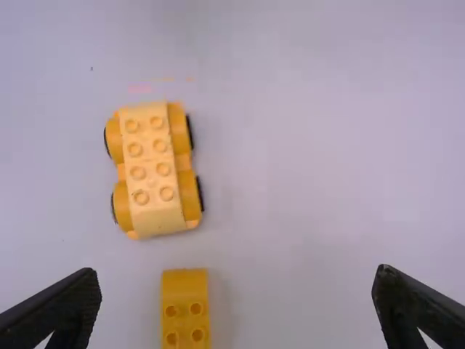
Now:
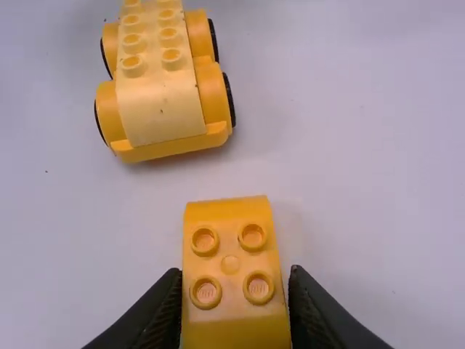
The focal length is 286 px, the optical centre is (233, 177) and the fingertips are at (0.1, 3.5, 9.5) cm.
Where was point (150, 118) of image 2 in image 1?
[152, 229]
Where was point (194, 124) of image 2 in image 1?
[178, 226]
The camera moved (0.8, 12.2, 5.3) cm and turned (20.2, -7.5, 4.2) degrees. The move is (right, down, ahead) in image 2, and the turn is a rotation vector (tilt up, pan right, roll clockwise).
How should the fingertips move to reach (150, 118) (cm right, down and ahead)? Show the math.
In image 1: (152, 229)
Lens distortion: small
With the camera's turn undone = (152, 229) rotated by (-20.2, 7.5, -4.2) degrees = (191, 348)
Disparity in y = 348 - 118 = 230 px
Pixels from centre = 348 - 177 = 171 px
Depth = (focal length * move down - pixels from centre * move ahead) / disparity = (286 * 12.2 - 171 * 5.3) / 230 = (3489.2 - 906.3) / 230 = 2582.9 / 230 = 11.2 cm
Right of the camera = (x - centre x) * depth / focal length = (150 - 233) * 11.2 / 286 = -3.3 cm
Down from the camera = (y - centre y) * depth / focal length = (118 - 177) * 11.2 / 286 = -2.3 cm
Offset = (right, down, depth) - fingertips = (-3.3, -2.3, 11.2) - (0.1, 3.5, 9.5) = (-3.4, -5.8, 1.7) cm
Between the fingers? no
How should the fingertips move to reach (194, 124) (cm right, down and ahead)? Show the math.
In image 1: (178, 226)
Lens distortion: small
With the camera's turn undone = (178, 226) rotated by (-20.2, 7.5, -4.2) degrees = (220, 343)
Disparity in y = 343 - 124 = 219 px
Pixels from centre = 343 - 177 = 166 px
Depth = (focal length * move down - pixels from centre * move ahead) / disparity = (286 * 12.2 - 166 * 5.3) / 219 = (3489.2 - 879.8) / 219 = 2609.4 / 219 = 11.9 cm
Right of the camera = (x - centre x) * depth / focal length = (194 - 233) * 11.9 / 286 = -1.6 cm
Down from the camera = (y - centre y) * depth / focal length = (124 - 177) * 11.9 / 286 = -2.2 cm
Offset = (right, down, depth) - fingertips = (-1.6, -2.2, 11.9) - (0.1, 3.5, 9.5) = (-1.7, -5.7, 2.4) cm
Between the fingers? no
